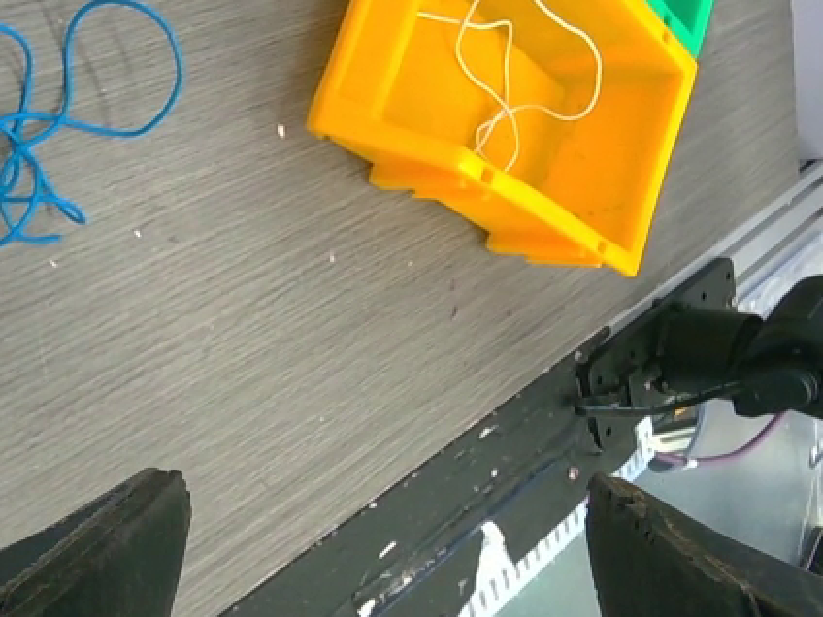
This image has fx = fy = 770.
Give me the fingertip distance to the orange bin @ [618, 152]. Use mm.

approx. 318 millimeters

